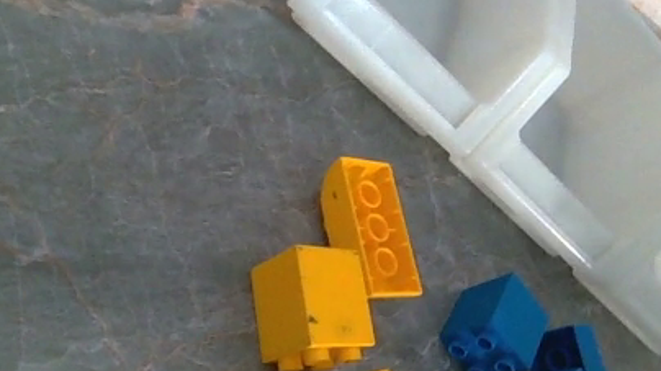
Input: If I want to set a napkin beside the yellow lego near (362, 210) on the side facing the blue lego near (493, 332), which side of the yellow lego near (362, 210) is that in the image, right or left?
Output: Right.
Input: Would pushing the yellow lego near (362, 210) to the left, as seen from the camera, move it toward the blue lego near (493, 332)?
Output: No.
